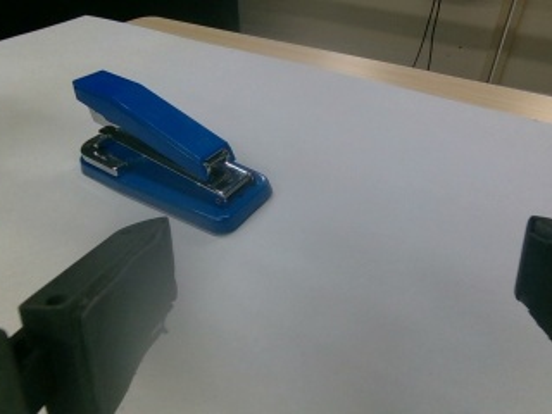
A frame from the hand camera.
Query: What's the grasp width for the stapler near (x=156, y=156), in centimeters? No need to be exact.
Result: 6
